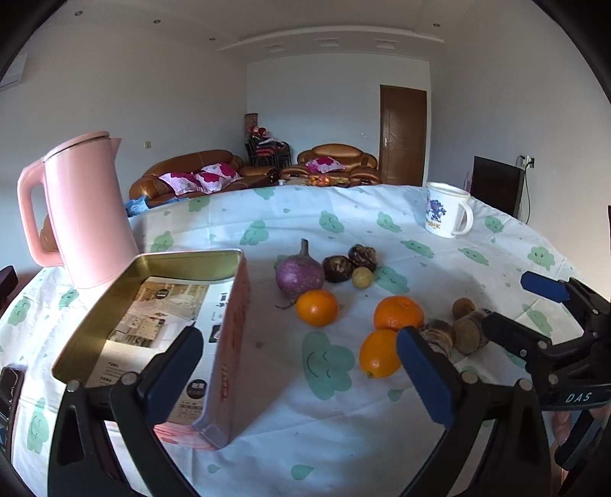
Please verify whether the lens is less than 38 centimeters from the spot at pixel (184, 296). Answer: yes
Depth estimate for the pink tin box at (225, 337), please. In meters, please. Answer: 0.152
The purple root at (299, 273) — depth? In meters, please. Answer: 0.231
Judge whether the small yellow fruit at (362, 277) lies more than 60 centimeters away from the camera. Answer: no
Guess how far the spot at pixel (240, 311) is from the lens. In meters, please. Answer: 0.206
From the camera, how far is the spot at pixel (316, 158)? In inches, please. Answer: 143.3
